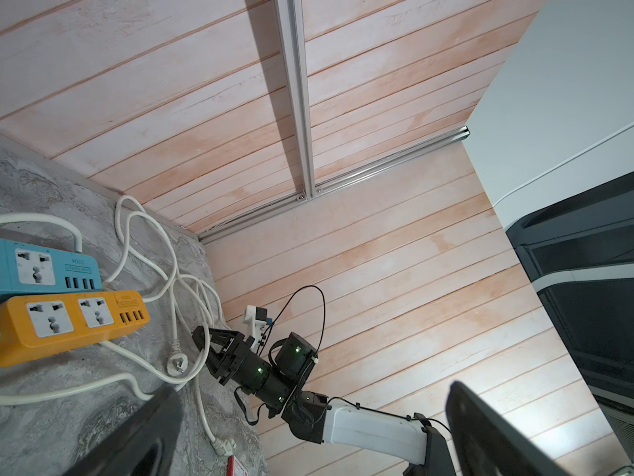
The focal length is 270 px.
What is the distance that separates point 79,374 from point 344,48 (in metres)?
0.57

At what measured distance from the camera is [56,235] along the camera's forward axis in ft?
1.10

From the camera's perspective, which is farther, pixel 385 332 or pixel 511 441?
pixel 385 332

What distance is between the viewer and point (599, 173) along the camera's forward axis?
1551mm

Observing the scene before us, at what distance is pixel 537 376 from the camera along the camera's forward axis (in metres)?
0.79

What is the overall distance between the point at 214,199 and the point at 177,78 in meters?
0.36

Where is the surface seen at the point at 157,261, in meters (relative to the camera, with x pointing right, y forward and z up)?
(-0.320, 0.531, -0.045)

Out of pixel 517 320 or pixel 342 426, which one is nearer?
pixel 342 426

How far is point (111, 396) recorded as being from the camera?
1.075ft

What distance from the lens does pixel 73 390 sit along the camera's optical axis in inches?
11.05

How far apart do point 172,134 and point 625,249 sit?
123.29 inches

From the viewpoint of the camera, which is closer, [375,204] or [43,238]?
[43,238]

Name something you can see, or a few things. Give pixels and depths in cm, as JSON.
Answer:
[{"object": "blue power strip", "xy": [15, 268], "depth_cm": 24.6}]

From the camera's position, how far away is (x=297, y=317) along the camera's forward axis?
828mm

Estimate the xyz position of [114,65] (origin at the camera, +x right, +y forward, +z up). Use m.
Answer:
(-0.249, 0.331, 0.199)

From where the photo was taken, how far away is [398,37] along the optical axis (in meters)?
0.49

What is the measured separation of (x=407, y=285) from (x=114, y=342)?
0.75m

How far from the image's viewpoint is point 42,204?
0.33 meters
